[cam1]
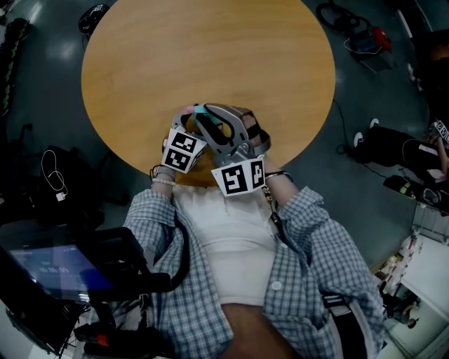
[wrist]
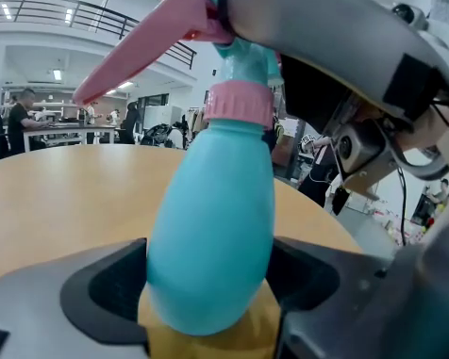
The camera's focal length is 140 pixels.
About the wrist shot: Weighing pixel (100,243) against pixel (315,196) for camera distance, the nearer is pixel (100,243).
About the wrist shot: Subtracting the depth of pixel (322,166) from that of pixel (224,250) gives -121.5 cm.
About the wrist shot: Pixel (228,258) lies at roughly 5.7 cm from the camera.
